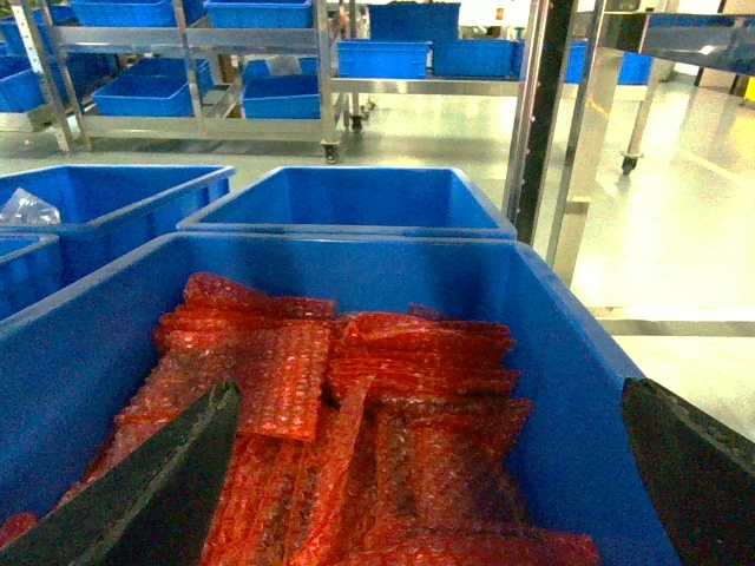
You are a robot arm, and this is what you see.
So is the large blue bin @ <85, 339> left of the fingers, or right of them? Left.
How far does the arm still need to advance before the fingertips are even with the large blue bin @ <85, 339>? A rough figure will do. Approximately 18 cm.
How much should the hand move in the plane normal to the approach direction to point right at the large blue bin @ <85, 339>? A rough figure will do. Left 22 cm, down 12 cm.
